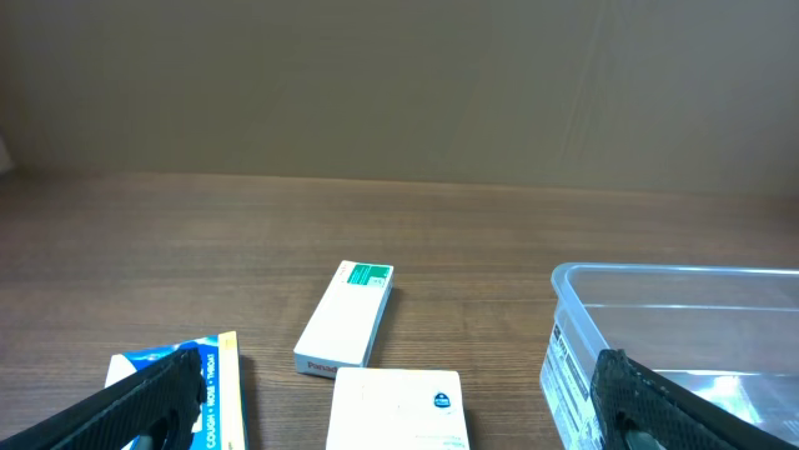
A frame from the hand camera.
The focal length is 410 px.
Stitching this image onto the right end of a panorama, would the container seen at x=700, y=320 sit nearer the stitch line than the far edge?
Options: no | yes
no
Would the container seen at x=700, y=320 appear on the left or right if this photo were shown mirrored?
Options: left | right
left
